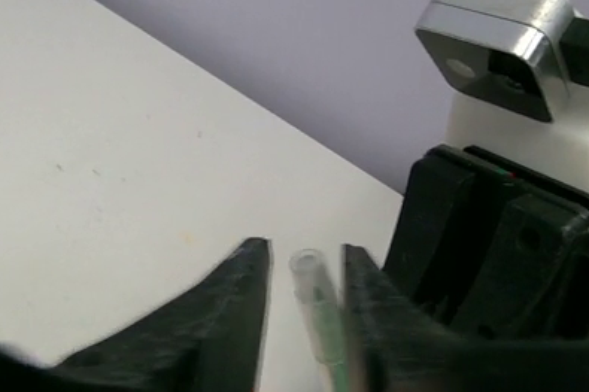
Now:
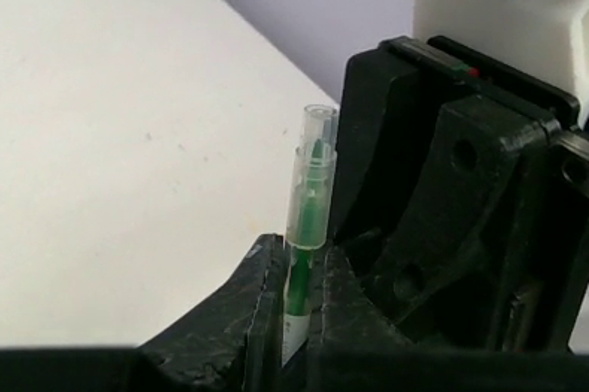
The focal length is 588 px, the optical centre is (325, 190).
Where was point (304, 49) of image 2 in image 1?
[203, 47]
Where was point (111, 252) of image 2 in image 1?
[43, 295]
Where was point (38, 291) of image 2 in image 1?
out of view
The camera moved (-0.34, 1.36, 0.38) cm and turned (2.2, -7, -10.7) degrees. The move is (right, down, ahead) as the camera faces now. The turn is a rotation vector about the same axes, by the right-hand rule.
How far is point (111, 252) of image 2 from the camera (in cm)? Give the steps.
Match in image 1: (43, 295)
Lens distortion: small
Corrected for the turn = (43, 295) rotated by (-2.2, 7, 10.7) degrees = (110, 267)
Disparity in y = 267 - 252 = 15 px
Pixels from centre = 267 - 190 = 77 px
Depth = (focal length * move down - pixels from centre * move ahead) / disparity = (588 * 1.36 - 77 * 0.38) / 15 = (799.68 - 29.26) / 15 = 770.42 / 15 = 51.4 cm
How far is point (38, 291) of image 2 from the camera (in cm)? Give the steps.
Match in image 1: out of view, so can't triangulate
Estimated depth: about 46.5 cm
